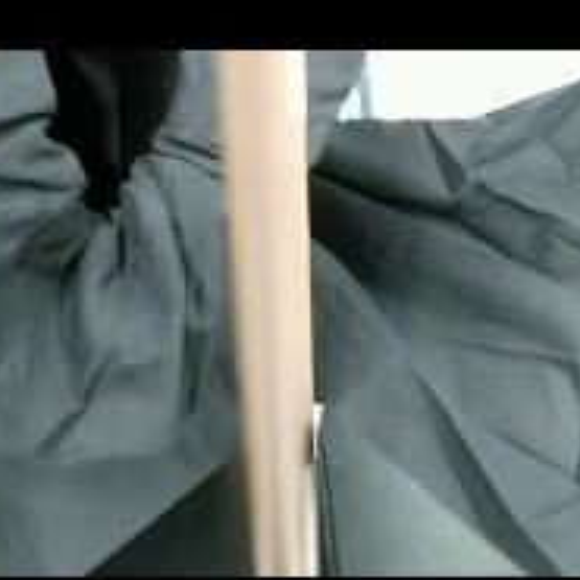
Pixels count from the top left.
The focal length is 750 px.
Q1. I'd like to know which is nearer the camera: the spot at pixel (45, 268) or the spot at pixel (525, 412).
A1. The spot at pixel (45, 268).

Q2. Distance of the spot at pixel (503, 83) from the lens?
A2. Roughly 34.1 cm.

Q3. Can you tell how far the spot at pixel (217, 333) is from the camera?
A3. Roughly 25.7 cm.

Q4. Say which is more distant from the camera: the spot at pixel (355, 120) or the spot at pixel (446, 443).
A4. The spot at pixel (355, 120).

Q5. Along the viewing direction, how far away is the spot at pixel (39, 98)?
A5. Roughly 23.2 cm.

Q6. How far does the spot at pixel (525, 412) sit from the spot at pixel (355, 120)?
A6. Roughly 13.6 cm.

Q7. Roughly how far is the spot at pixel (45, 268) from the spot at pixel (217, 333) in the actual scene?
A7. Roughly 6.0 cm.

